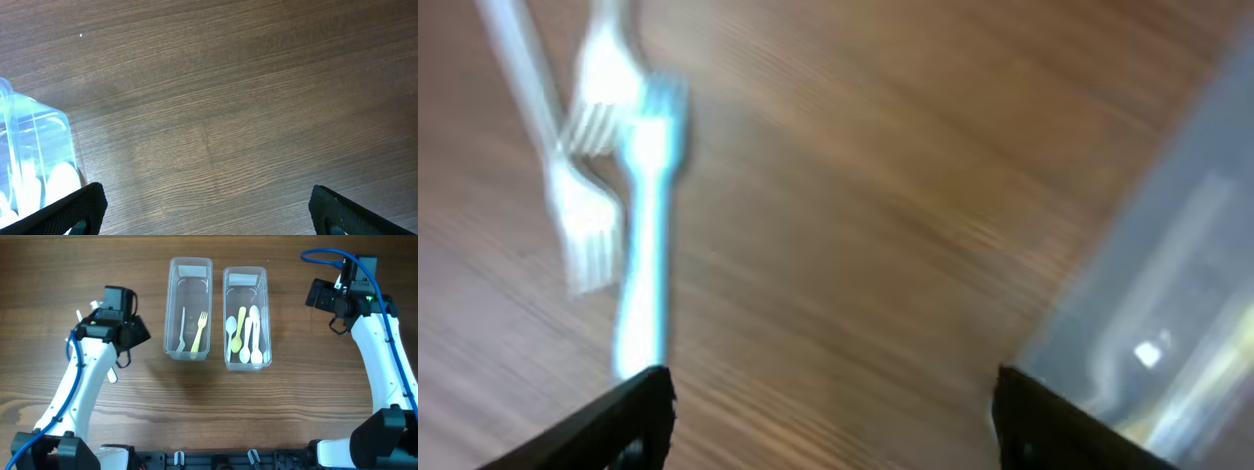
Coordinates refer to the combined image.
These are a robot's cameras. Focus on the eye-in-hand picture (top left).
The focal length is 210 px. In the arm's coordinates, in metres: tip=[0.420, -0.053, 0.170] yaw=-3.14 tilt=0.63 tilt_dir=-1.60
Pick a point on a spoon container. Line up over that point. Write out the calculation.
Spoon container: pixel (32, 157)
Spot straight below the gripper: (204, 172)
Offset right in the image ≈ -0.222 m
Offset up in the image ≈ 0.016 m
Image right, in the arm's axes = (cos(yaw), sin(yaw)) = (cos(-3.14), sin(-3.14)) = (-1.000, -0.002)
Image up, in the arm's axes = (-sin(yaw), cos(yaw)) = (0.002, -1.000)
Move = offset right · image right + offset up · image up = -0.222 · (-1.000, -0.002) + 0.016 · (0.002, -1.000) = (0.222, -0.016) m
Target = tip + move = (0.420, -0.053) + (0.222, -0.016) = (0.642, -0.069) m
Length of the move = √(0.222² + (-0.016)²) = 0.223 m
Lined up to begin with (within 0.02 m)? 0.223 ≥ 0.02, so no
